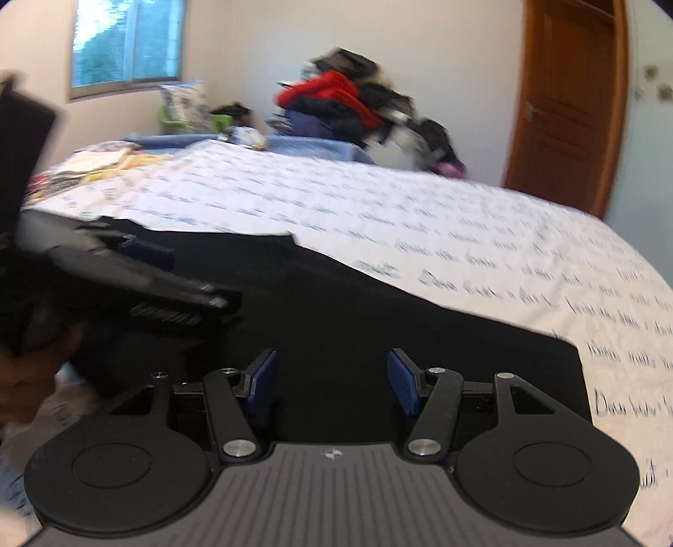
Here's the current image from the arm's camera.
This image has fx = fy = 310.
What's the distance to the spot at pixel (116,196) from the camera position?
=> about 19.2 inches
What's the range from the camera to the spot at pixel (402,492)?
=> about 1.7 inches
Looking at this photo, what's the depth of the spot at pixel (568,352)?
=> about 8.5 inches
